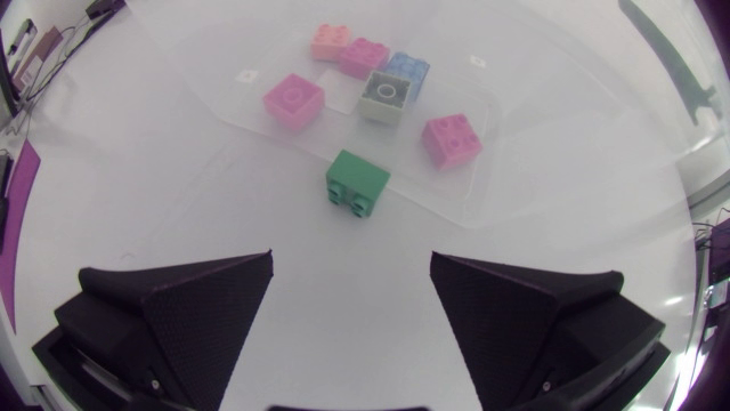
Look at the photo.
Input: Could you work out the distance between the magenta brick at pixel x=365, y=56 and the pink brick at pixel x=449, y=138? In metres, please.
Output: 0.095
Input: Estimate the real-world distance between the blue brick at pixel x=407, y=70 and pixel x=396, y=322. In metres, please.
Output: 0.181
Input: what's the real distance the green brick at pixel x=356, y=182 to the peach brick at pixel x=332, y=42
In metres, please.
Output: 0.136
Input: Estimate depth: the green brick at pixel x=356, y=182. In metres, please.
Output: 0.142
